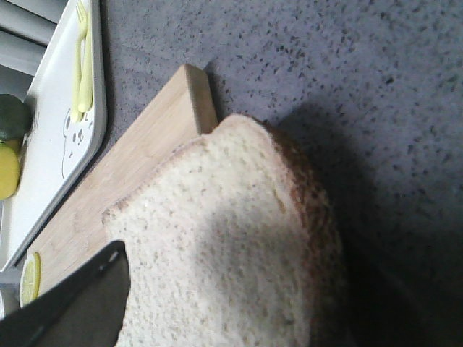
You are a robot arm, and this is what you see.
Of the wooden board near column 181, row 113 and the bread, the one with less distance to the fingertips is the bread.
